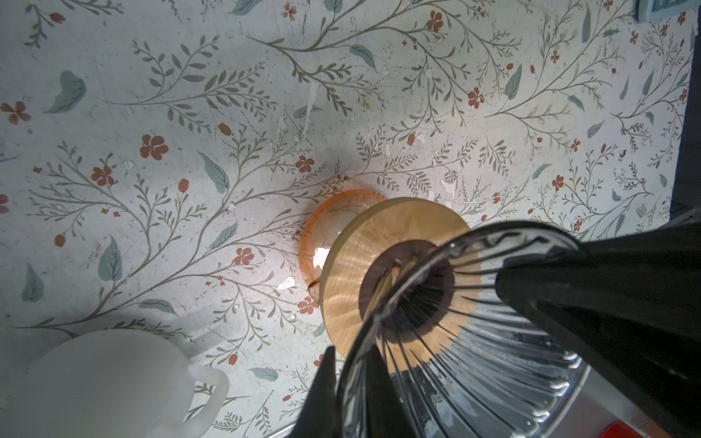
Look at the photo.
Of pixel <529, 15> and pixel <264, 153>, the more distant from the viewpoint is pixel <529, 15>.
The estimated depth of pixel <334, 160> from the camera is 21cm.
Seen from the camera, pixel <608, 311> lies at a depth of 8cm.
